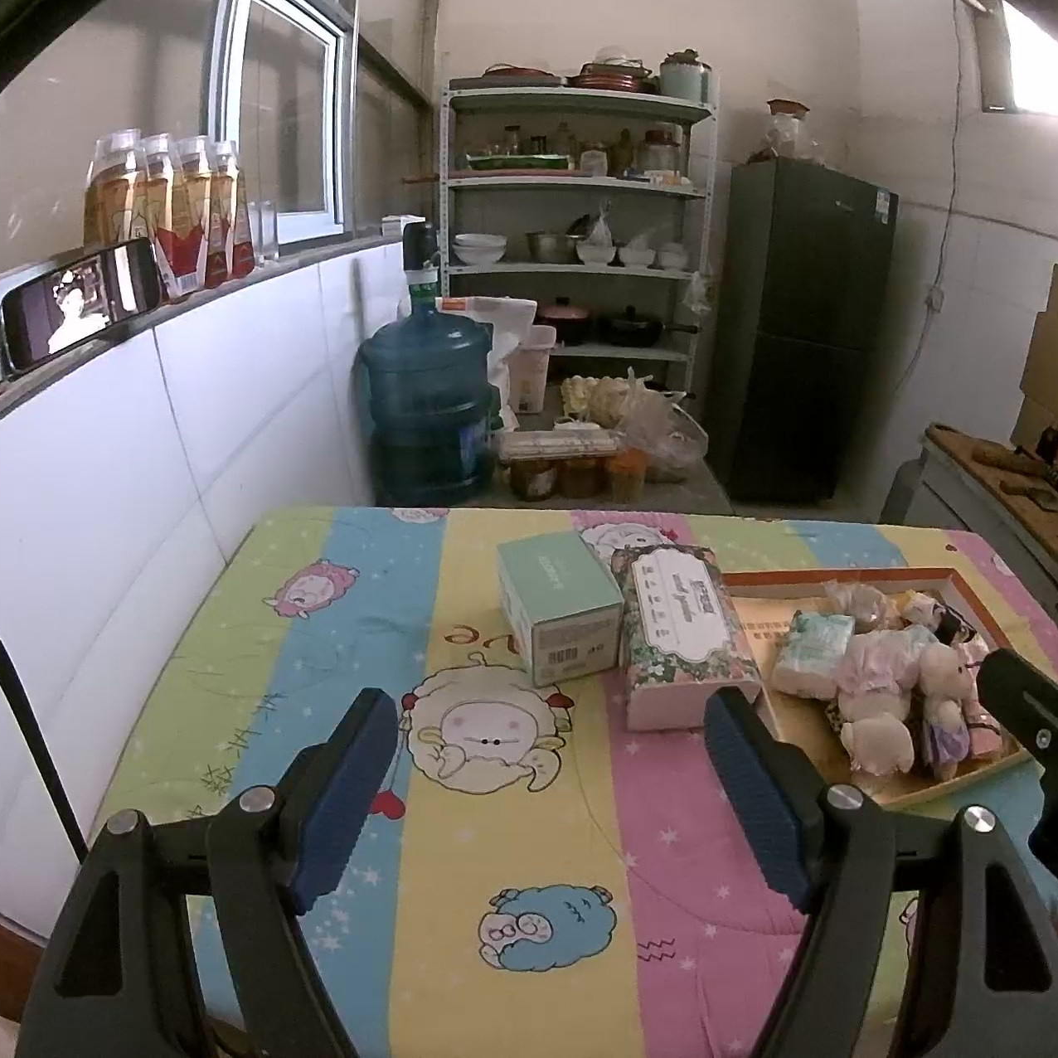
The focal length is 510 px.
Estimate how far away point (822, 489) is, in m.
2.04
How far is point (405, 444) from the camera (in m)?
1.01
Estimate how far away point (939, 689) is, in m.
0.27
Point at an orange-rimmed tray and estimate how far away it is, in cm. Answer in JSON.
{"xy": [767, 599], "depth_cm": 42.3}
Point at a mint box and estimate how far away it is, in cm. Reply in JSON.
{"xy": [560, 599], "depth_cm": 33.1}
